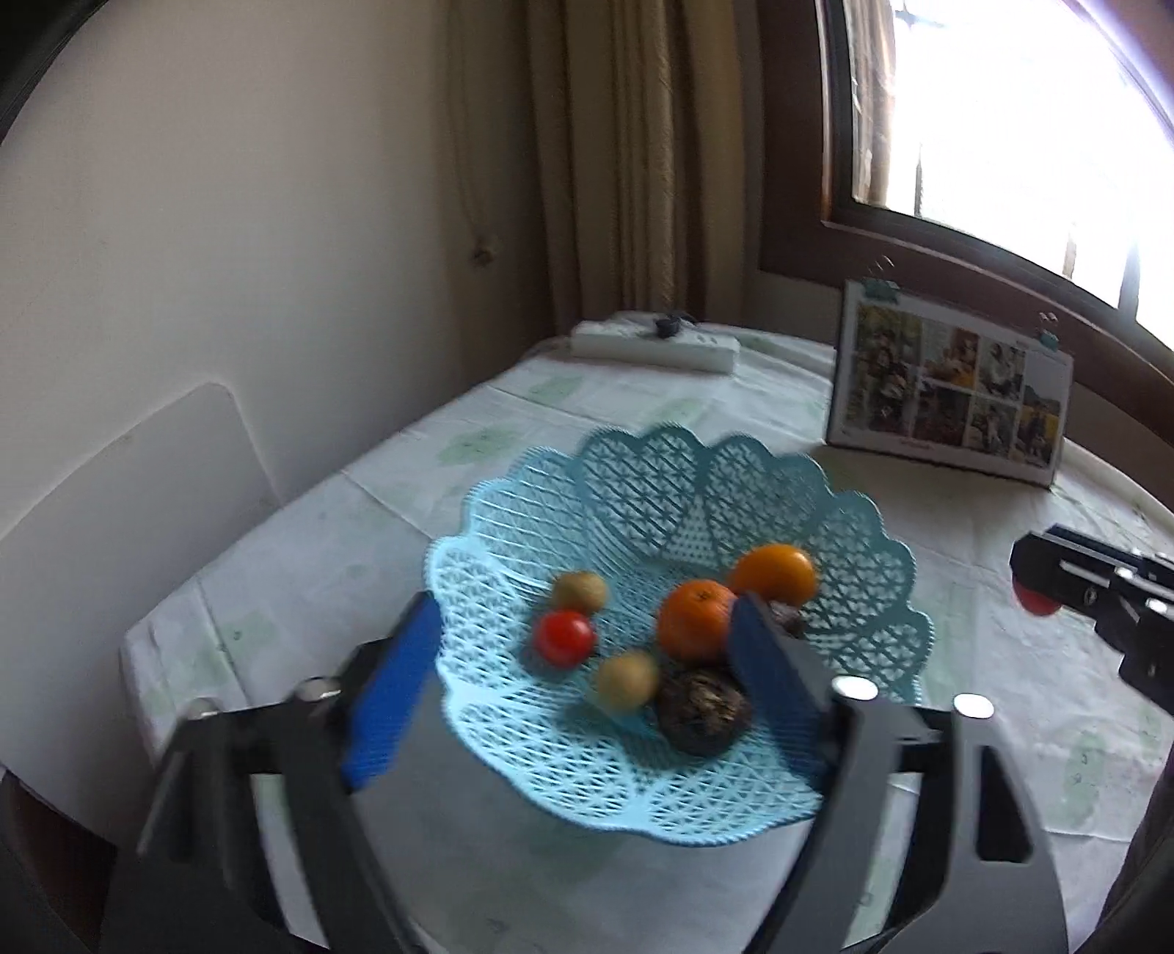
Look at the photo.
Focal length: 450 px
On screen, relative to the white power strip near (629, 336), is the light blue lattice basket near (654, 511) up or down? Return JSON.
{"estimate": "down"}
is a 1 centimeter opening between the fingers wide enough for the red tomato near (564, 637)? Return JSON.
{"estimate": false}
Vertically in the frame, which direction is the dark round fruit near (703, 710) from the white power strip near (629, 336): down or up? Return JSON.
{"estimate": "down"}
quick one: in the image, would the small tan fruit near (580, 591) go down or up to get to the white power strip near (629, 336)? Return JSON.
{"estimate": "up"}
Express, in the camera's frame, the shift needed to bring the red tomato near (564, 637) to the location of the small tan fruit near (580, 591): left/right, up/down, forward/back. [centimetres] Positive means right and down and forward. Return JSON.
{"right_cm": 0.7, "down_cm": -1.7, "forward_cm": 1.9}
